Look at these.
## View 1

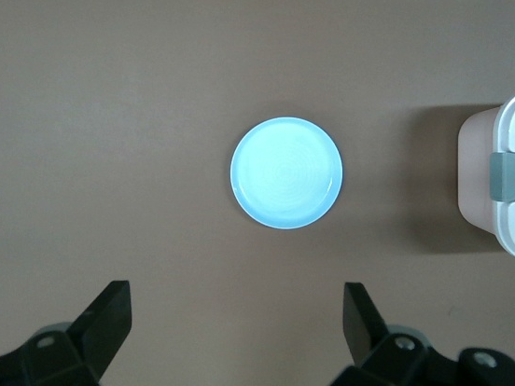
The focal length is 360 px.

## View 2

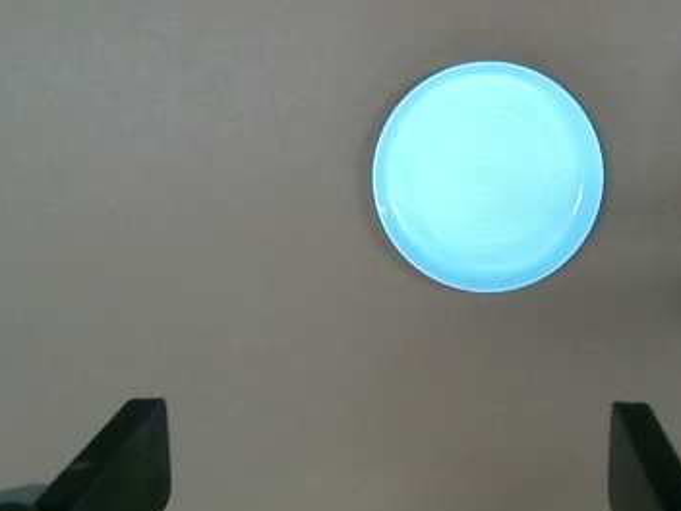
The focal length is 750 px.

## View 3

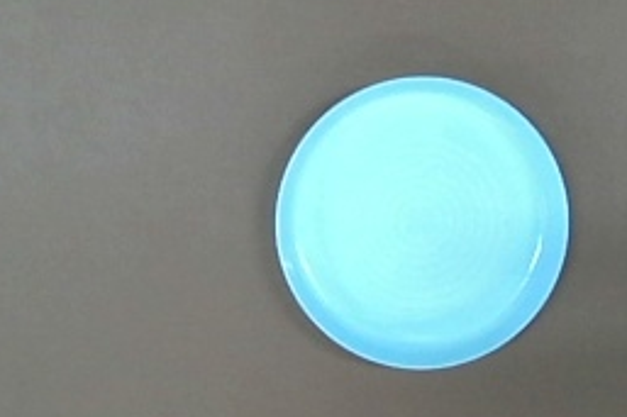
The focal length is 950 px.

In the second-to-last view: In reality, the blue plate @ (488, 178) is 0.188 m wide.
